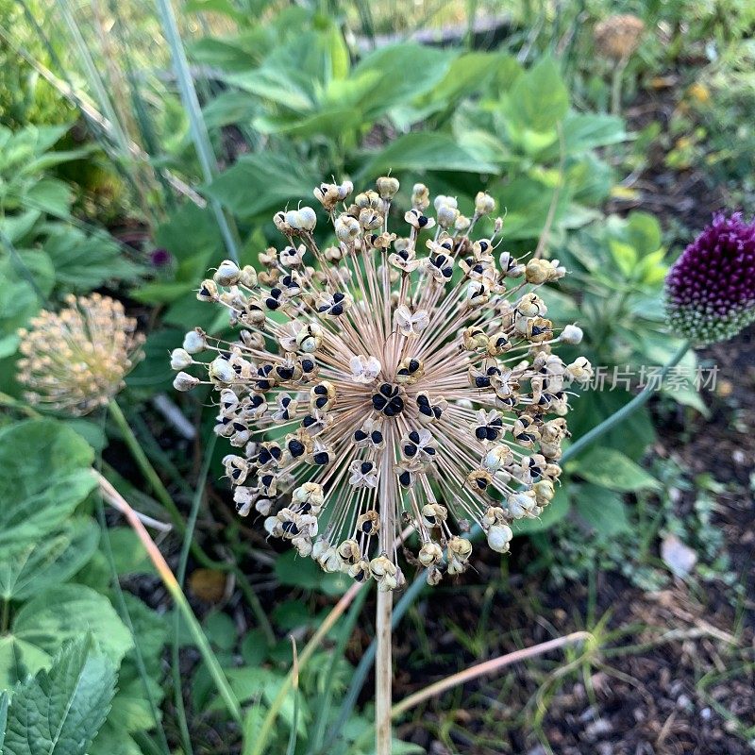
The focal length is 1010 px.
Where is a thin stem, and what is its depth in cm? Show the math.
Pixel: (176, 596)
Opposite edges: (98, 472), (240, 723)
Size in the image = √((240 - 98)² + (723 - 472)²) = 288 px
Real size ≈ 7.8 cm
Distance = focal length × real size / size in the image = 1010 × 7.8 / 288 = 27.4 cm
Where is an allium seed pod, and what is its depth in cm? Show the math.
Pixel: (388, 387)
Opposite edges: (362, 192), (430, 582)
Size in the image = √((430 - 362)² + (582 - 192)²) = 396 px
Real size ≈ 9.7 cm
Distance = focal length × real size / size in the image = 1010 × 9.7 / 396 = 24.7 cm
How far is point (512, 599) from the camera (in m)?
0.395
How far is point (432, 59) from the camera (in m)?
0.336
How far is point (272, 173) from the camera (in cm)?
33.6
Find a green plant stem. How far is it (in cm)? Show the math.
Pixel: (473, 534)
Opposite edges: (323, 752), (685, 342)
Size in the image = √((685 - 323)² + (752 - 342)²) = 547 px
Real size ≈ 15.0 cm
Distance = focal length × real size / size in the image = 1010 × 15.0 / 547 = 27.7 cm
